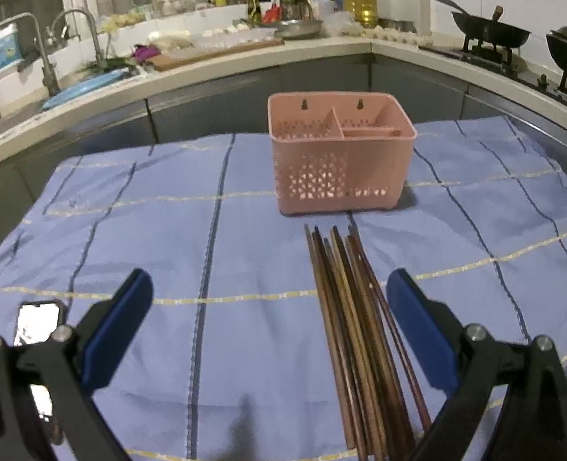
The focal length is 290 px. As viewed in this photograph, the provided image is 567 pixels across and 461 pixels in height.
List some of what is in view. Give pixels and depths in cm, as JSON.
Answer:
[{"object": "chopsticks", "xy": [357, 330], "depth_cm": 23.8}, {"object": "pink basket", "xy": [340, 156], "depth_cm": 28.8}]

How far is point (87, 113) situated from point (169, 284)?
1.647 ft

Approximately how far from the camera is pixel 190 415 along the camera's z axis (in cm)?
18.8

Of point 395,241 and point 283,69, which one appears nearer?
point 395,241

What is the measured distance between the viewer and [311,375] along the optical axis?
0.710ft

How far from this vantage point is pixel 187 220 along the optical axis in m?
0.34

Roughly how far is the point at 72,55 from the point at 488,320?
133.8 cm

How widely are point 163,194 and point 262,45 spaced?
0.58 metres

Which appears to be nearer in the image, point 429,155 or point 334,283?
point 334,283

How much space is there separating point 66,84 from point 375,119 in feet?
3.39

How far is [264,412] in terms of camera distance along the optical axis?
19.4cm

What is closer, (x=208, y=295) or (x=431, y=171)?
(x=208, y=295)

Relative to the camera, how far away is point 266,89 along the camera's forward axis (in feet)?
2.32

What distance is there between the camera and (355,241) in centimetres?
31.1

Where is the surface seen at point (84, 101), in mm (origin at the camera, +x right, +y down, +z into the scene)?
(-455, -281, 485)

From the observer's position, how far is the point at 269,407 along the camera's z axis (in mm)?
197

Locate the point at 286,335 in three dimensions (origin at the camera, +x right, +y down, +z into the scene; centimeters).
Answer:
(0.4, 9.4, 24.2)

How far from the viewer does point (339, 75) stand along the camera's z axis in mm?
813
